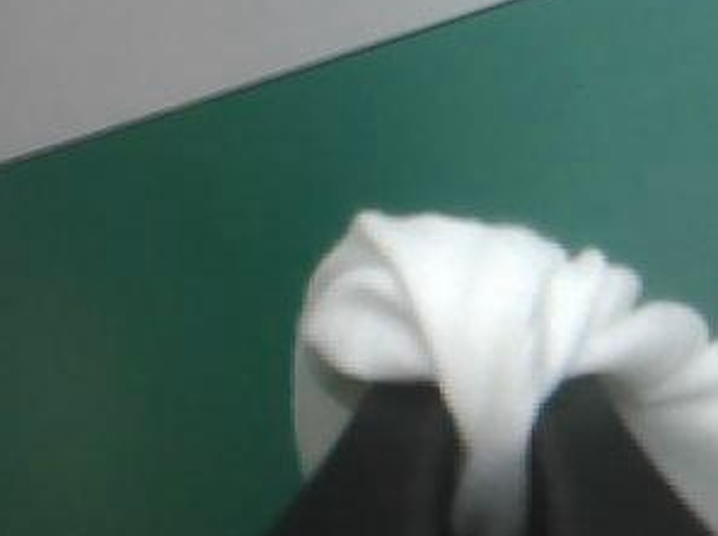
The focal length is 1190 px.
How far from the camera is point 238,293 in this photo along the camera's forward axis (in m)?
0.470

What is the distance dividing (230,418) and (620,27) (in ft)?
0.693

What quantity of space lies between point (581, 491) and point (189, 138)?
42.5cm

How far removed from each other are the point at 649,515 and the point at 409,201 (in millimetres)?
382

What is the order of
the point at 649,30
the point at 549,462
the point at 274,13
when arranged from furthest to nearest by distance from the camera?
the point at 274,13
the point at 649,30
the point at 549,462

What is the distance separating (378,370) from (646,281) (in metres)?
0.332

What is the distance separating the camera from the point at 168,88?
158.0 cm

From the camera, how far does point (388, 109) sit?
18.90 inches

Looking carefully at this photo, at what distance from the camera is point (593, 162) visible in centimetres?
44.9

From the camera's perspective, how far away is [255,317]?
465mm

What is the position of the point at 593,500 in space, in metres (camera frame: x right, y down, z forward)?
(0.017, 0.016, 0.086)

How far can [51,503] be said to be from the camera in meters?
0.459

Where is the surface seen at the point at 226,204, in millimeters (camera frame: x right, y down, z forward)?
(-53, -26, 485)

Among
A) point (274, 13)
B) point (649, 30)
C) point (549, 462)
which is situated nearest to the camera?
point (549, 462)

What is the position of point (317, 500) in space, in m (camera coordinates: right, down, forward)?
(-0.003, 0.016, 0.088)

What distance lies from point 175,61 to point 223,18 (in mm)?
86

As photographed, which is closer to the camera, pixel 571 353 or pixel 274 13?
pixel 571 353

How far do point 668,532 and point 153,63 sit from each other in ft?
5.167

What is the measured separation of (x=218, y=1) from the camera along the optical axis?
161.3cm

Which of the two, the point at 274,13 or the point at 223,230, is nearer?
the point at 223,230

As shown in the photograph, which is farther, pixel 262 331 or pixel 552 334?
pixel 262 331

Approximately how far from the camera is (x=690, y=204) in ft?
1.424

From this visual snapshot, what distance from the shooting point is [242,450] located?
1.471ft
